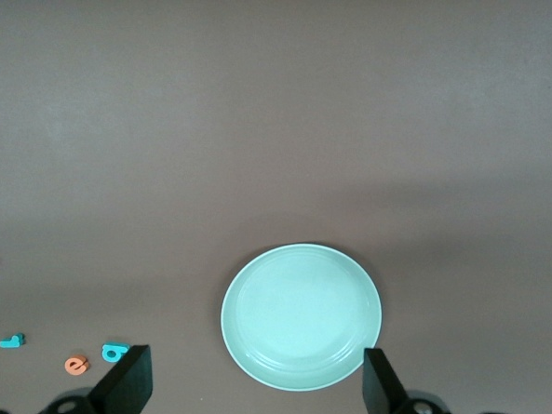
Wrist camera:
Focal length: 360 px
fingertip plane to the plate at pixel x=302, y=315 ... 11.4 in.
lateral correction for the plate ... Right by 1.4 in.
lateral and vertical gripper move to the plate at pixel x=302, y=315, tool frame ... Right by 1.4 in, down by 3.6 in.
